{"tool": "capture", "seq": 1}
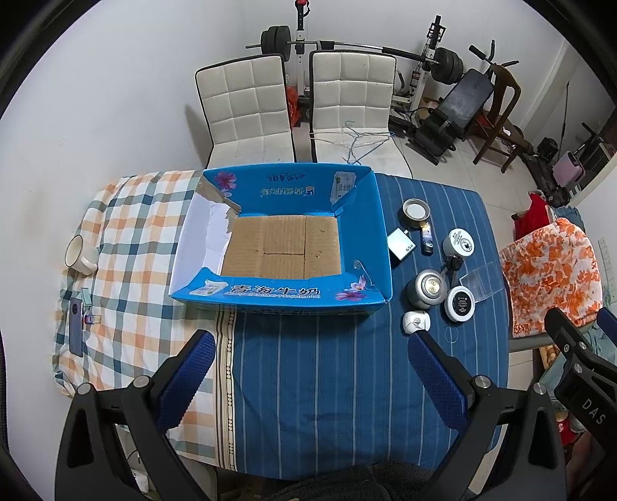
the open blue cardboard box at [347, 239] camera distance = 17.3 inches
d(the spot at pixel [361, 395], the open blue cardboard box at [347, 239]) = 11.3 inches
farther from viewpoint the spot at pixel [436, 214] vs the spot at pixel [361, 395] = the spot at pixel [436, 214]
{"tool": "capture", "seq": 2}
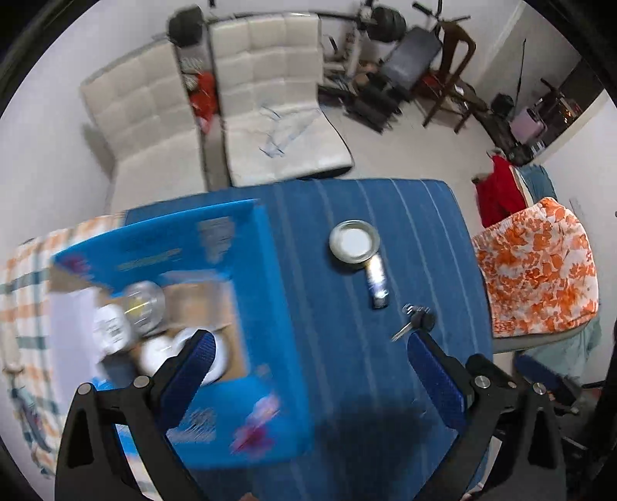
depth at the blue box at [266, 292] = 8.2 inches
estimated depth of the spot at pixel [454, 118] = 62.6 inches
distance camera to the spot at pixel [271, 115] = 30.5 inches
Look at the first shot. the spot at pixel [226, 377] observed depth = 14.5 inches
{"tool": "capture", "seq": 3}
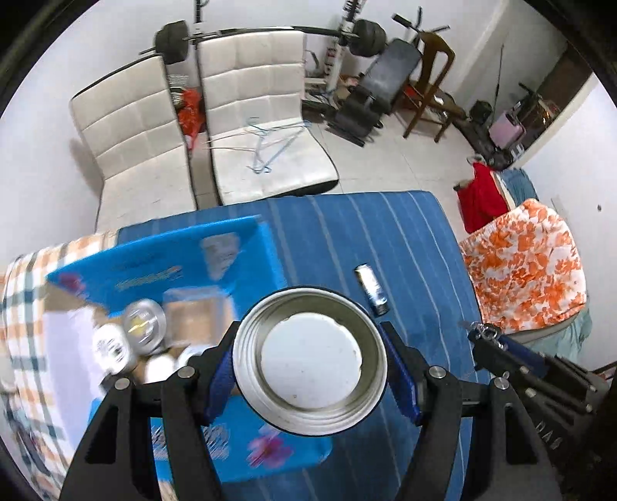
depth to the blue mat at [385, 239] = 14.7 inches
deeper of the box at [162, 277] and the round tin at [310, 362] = the box
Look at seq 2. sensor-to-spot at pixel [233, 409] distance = 8.4 inches
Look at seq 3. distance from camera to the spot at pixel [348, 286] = 13.2 inches
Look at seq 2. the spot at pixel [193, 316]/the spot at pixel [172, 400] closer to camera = the spot at pixel [172, 400]
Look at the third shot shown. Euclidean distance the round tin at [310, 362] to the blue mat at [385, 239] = 12.3 inches
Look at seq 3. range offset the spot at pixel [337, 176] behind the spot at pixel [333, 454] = 21.4 inches
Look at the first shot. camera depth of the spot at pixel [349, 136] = 39.3 inches
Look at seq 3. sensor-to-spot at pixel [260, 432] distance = 7.7 inches
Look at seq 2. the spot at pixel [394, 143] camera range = 53.4 inches
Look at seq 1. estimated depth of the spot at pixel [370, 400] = 13.8 inches
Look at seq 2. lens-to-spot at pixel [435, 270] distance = 13.4 inches
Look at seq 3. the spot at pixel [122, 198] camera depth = 25.3 inches
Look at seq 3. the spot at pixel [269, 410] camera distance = 3.4 inches
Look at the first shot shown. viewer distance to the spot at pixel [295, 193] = 17.6 inches
